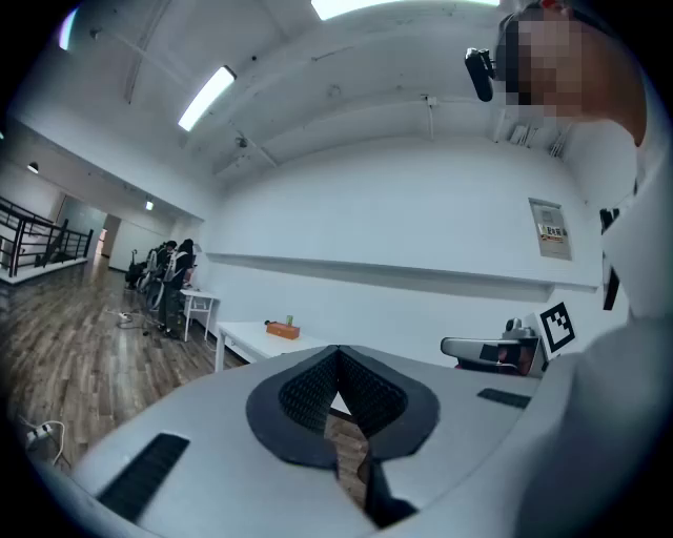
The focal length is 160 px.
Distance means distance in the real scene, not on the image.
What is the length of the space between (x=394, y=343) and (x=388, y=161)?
1.77 meters

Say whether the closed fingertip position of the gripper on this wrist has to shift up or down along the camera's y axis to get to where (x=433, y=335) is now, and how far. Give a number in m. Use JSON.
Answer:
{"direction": "down", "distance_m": 0.485}

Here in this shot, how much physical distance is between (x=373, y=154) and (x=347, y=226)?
0.95 meters

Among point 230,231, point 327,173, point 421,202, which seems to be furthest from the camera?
point 230,231

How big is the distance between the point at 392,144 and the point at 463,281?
1618 millimetres

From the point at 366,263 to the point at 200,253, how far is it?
3.63 meters

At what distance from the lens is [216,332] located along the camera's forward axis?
7.245ft

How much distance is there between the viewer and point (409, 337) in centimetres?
116.2

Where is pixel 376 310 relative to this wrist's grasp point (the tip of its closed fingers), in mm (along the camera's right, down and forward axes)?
(333, 316, 1214)

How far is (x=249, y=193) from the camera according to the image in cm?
242.3

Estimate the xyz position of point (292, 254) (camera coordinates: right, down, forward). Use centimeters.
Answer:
(-47.4, -13.9, 164.6)

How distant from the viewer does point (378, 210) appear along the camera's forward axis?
1.37 meters

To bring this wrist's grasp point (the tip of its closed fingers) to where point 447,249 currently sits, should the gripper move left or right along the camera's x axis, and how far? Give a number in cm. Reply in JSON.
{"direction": "right", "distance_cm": 82.8}

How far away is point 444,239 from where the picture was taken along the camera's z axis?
1.09 m

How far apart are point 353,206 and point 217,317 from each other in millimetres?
2765

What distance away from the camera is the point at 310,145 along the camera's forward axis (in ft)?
6.17

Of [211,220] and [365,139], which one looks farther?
[211,220]

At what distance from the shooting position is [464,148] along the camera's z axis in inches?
44.93

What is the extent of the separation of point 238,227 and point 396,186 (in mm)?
2362

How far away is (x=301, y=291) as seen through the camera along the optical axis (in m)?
1.68

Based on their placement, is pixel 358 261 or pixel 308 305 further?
pixel 308 305

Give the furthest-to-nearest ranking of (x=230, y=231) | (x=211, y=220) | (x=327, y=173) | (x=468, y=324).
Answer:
(x=211, y=220) > (x=230, y=231) > (x=327, y=173) > (x=468, y=324)

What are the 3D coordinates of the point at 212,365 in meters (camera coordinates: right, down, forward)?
(-1.511, 1.185, 1.454)

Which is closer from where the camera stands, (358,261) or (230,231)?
(358,261)

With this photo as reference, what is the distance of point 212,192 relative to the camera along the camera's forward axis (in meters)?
2.72

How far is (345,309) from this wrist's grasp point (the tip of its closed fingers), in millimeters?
1374

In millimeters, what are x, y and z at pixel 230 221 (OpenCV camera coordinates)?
(-1905, -836, 2470)
